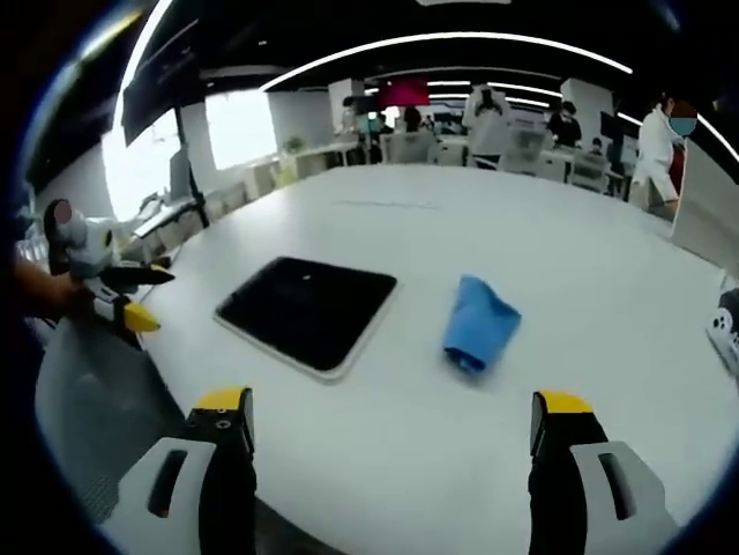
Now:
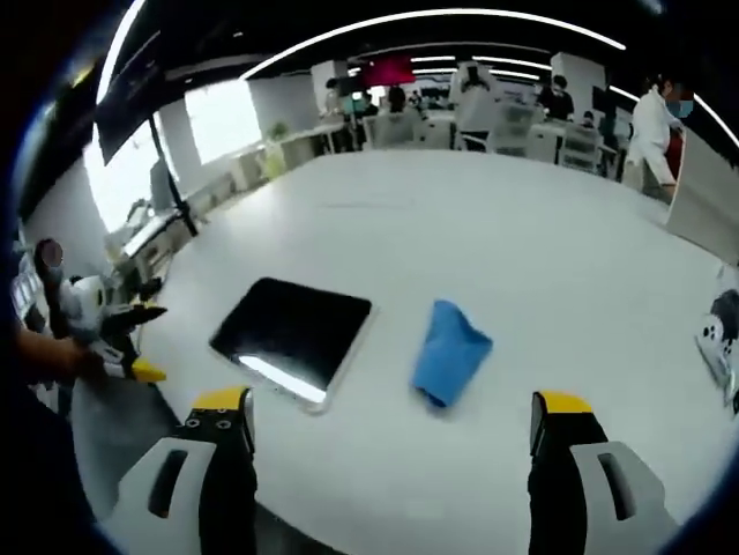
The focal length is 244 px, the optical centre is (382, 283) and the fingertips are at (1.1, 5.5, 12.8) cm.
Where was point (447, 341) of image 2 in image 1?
[476, 312]
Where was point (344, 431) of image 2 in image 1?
[360, 402]
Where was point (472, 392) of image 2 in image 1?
[506, 361]
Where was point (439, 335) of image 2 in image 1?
[468, 306]
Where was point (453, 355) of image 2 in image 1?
[483, 324]
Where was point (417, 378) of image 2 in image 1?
[448, 340]
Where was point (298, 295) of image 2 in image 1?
[317, 271]
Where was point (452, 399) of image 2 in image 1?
[487, 364]
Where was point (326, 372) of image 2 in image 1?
[346, 340]
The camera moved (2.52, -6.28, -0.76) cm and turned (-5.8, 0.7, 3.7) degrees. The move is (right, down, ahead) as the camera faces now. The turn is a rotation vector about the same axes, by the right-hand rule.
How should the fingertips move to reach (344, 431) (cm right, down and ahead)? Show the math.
Match in image 1: (360, 402)
Lens distortion: too large to triangulate
Estimated depth: about 20.6 cm
Right of the camera: about -3.7 cm
Down from the camera: about 14.6 cm
Offset = (right, down, depth) - fingertips = (-3.7, 14.6, 20.6) - (1.1, 5.5, 12.8) = (-4.8, 9.1, 7.8) cm
Is that point where the fingertips would close? no
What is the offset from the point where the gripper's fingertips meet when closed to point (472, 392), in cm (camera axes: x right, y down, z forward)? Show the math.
Match in image 1: (506, 361)
Lens distortion: too large to triangulate
Estimated depth: about 21.7 cm
Right of the camera: about 9.1 cm
Down from the camera: about 11.0 cm
Offset = (right, down, depth) - fingertips = (9.1, 11.0, 21.7) - (1.1, 5.5, 12.8) = (8.0, 5.5, 8.9) cm
Is that point where the fingertips would close? no
